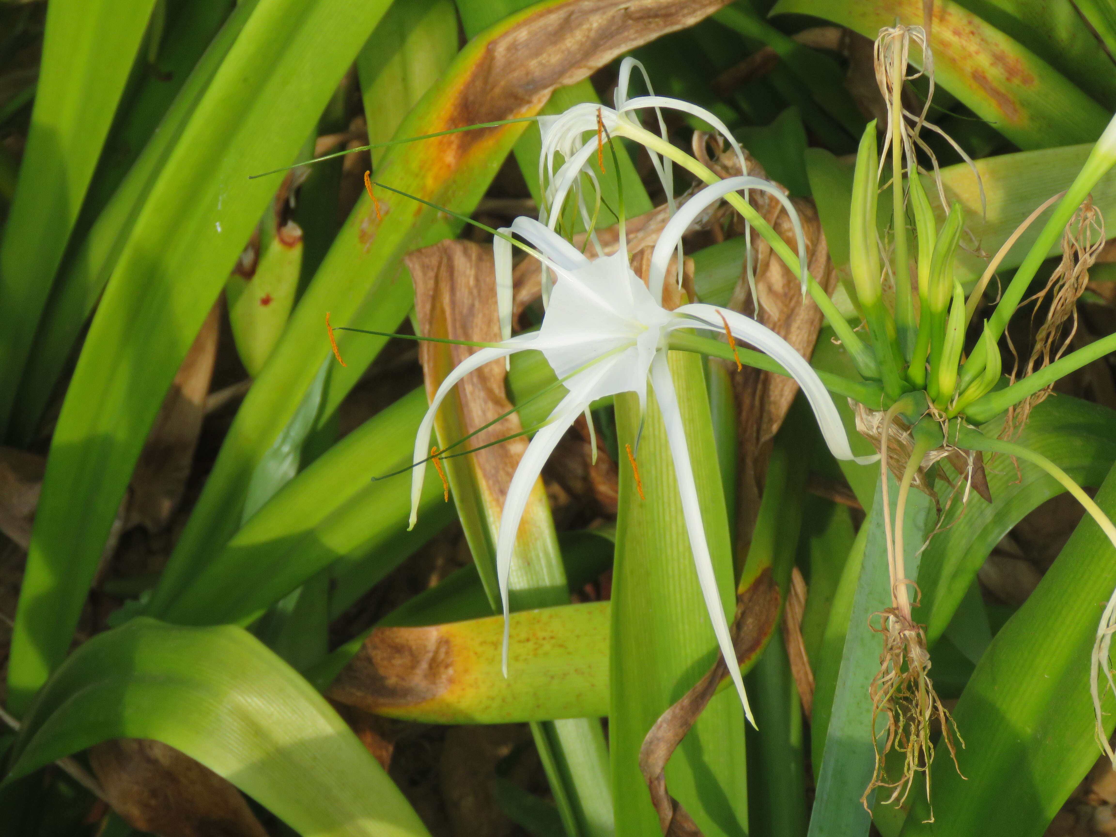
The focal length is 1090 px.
The direct distance between the dry plant stalk seen at (x=904, y=645) and the curved white petal seen at (x=694, y=519) works out to 83 mm.
The white spider lily flower seen at (x=621, y=360) has a width of 137 mm.
The dry plant stalk seen at (x=904, y=645) appears at a camera distance of 320 mm.
The camera sees the curved white petal seen at (x=694, y=519) at a depth of 289 mm.
End to end, the dry plant stalk seen at (x=904, y=645) spans about 123 mm.
The estimate for the length of the curved white petal seen at (x=694, y=519) is 102 mm.
